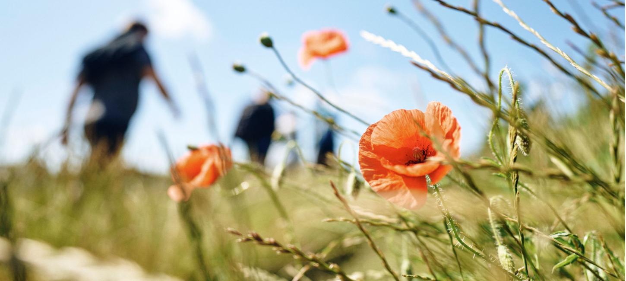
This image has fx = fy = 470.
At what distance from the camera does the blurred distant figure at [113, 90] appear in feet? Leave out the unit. 12.3
